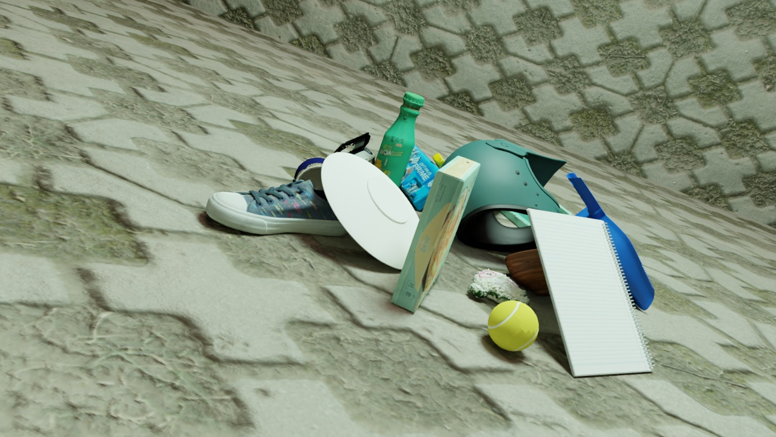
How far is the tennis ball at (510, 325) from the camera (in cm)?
72.9
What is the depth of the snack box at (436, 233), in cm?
77.5
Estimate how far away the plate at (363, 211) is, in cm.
88.9
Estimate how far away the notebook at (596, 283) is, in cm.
82.2
